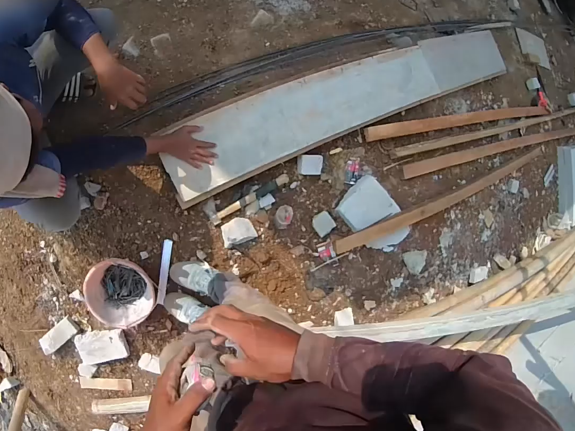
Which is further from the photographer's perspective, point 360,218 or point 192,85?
point 360,218

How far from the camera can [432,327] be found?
1.057 meters

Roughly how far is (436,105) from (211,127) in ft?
3.734

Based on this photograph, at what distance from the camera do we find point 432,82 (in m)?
1.359

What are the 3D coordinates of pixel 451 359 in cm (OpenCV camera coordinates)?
(19.1, 16.0, 31.2)

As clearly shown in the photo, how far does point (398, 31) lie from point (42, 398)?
2528 mm

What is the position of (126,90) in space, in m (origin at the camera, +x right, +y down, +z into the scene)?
(-0.384, -0.309, 0.682)

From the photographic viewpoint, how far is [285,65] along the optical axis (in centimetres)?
120.8

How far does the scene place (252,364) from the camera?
35.3cm

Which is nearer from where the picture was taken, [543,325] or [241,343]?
[241,343]

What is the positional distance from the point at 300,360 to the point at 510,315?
1070mm

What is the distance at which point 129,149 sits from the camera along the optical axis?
1.059m

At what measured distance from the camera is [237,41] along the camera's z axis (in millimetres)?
1147

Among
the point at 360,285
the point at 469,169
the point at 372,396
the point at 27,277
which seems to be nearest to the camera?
the point at 372,396

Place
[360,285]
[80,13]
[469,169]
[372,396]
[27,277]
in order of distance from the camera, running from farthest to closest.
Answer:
[469,169]
[360,285]
[27,277]
[80,13]
[372,396]

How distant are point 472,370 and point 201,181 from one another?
979 millimetres

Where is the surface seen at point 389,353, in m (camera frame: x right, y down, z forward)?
(0.120, 0.157, 0.340)

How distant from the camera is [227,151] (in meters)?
1.086

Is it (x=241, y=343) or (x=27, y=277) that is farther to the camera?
(x=27, y=277)

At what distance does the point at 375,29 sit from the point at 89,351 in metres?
1.895

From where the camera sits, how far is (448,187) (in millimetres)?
1493

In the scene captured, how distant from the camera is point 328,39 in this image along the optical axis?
1275 millimetres

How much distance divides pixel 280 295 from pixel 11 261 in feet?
3.733
